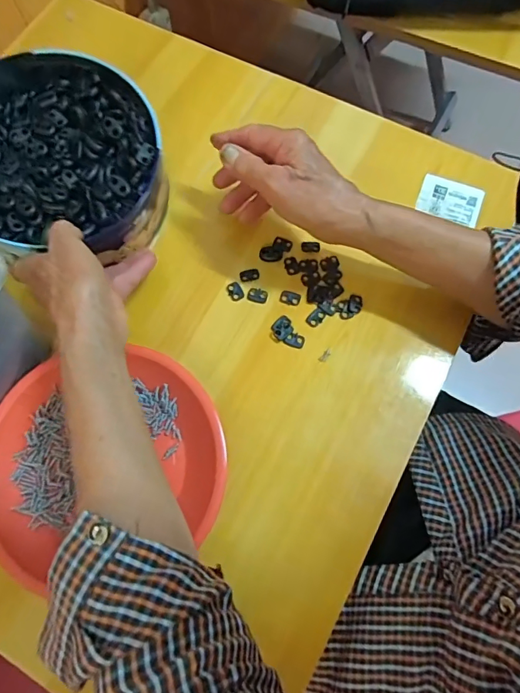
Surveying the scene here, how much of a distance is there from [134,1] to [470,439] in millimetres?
746

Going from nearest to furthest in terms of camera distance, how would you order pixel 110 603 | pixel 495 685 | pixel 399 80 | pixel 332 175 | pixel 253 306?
pixel 110 603 → pixel 495 685 → pixel 332 175 → pixel 253 306 → pixel 399 80

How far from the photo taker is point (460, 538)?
36.1cm

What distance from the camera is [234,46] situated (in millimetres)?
1013

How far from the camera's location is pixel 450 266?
13.89 inches

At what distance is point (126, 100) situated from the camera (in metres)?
0.399

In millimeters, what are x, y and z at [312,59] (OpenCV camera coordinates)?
(119, -670, 1040)

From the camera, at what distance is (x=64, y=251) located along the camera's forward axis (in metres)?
0.314

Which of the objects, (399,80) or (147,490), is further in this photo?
(399,80)

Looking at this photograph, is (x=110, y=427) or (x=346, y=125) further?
(x=346, y=125)

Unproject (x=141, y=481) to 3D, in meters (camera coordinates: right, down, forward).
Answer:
(-0.074, 0.083, 0.272)

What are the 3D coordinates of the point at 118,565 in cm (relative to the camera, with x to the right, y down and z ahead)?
(-7.8, 12.0, 24.1)

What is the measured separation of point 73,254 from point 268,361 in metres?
0.186

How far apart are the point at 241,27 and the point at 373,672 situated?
114.7 centimetres

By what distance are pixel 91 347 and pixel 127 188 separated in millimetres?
160

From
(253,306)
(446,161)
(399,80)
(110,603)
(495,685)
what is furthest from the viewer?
(399,80)

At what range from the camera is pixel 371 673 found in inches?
13.43

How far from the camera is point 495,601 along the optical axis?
290 mm

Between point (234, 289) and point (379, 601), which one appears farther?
point (234, 289)

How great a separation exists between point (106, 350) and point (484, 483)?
32.7 centimetres

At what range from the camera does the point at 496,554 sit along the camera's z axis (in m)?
0.335

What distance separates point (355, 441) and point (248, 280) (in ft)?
0.575

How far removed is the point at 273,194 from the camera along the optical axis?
34.4cm
